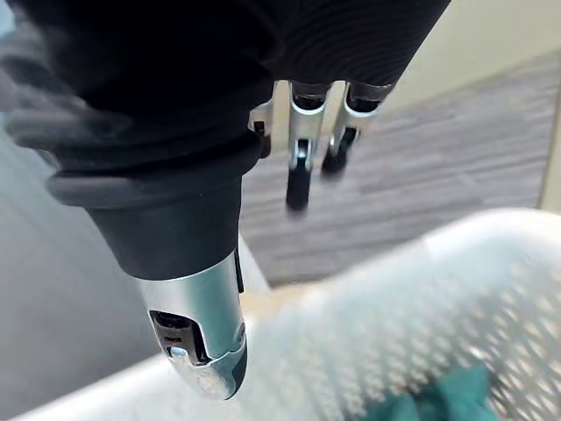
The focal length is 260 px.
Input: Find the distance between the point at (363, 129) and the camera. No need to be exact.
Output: 0.13 m
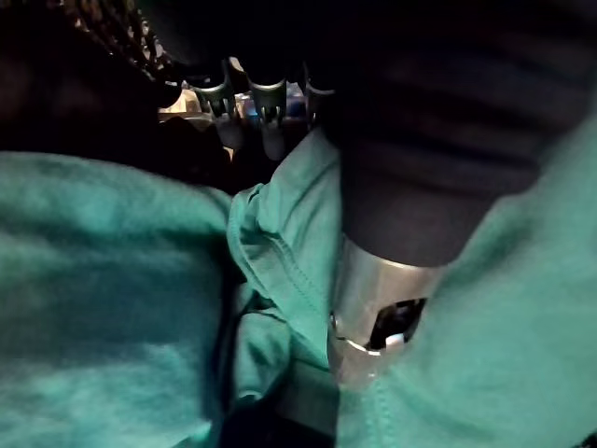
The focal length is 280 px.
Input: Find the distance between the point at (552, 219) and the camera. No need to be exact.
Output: 0.06 m
